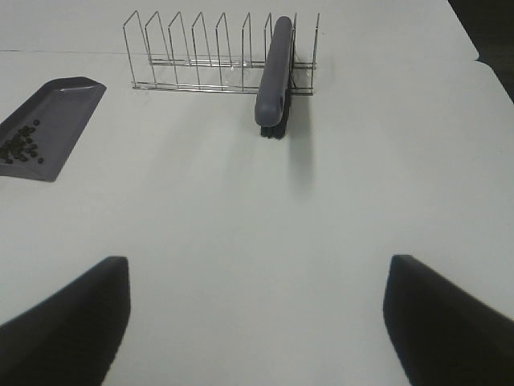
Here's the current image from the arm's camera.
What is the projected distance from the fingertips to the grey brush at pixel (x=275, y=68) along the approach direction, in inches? Approx. 15.0 inches.
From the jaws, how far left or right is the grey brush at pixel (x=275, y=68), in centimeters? Right 2.9 centimeters.
